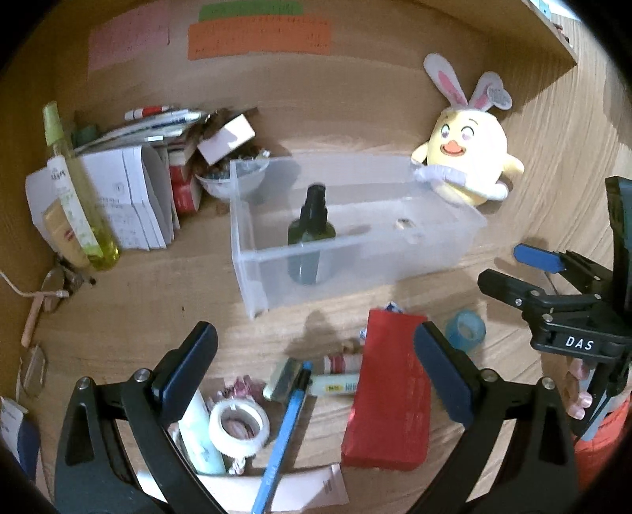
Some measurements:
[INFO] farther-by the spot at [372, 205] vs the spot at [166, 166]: 11.9 centimeters
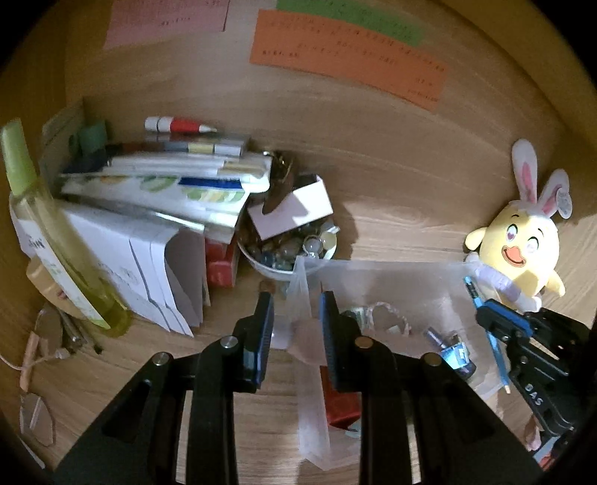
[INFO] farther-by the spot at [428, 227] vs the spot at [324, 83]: 14.1 centimeters
